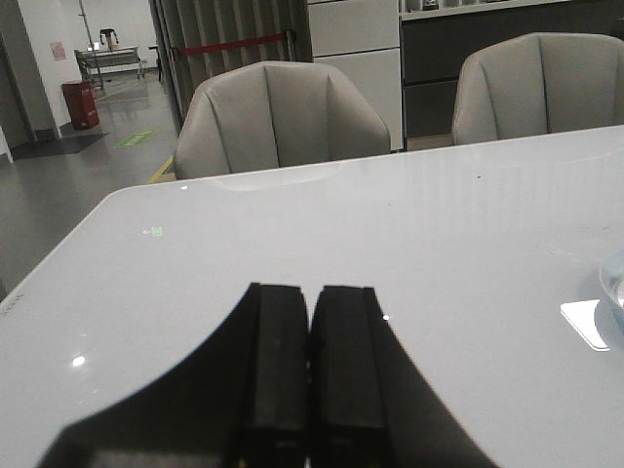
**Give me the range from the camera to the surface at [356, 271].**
about 20.2 in

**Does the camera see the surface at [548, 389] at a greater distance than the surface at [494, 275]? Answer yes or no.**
no

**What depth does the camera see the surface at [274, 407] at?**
about 3.0 in

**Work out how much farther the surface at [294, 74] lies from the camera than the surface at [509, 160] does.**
about 14.5 in

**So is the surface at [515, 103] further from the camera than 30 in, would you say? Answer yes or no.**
yes

